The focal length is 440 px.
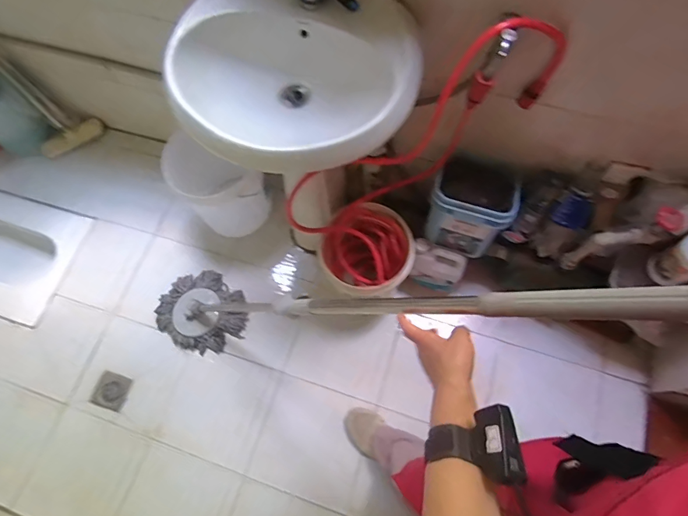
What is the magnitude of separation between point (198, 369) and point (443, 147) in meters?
0.949

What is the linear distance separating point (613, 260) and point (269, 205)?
0.965m

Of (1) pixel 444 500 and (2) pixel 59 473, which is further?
(2) pixel 59 473

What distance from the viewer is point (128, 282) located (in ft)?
4.515

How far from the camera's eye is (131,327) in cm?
133.2

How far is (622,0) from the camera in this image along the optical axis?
714 millimetres

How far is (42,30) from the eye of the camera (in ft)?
4.110

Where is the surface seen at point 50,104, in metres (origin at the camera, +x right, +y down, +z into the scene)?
(-1.035, -0.541, 1.514)

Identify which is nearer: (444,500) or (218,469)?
(444,500)

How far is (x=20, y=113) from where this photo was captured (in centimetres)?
142.7

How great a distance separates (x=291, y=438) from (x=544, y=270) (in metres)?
0.836

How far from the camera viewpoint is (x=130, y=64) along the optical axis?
128.1 centimetres

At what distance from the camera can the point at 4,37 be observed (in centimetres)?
132.2

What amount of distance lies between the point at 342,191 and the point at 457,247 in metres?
0.344

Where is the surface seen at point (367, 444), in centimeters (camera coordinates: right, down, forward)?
(6.3, 49.7, 116.6)

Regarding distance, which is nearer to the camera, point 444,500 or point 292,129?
point 444,500

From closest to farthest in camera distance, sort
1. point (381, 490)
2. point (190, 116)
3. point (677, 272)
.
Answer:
point (190, 116), point (677, 272), point (381, 490)

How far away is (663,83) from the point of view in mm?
844

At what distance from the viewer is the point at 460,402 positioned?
474 millimetres

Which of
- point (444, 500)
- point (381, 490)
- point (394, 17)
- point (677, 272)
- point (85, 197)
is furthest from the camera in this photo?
point (85, 197)

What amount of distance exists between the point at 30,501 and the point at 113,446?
0.788 ft

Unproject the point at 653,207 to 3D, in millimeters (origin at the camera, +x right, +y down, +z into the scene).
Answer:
(703, -116, 1007)

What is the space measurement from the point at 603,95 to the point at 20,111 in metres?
1.691
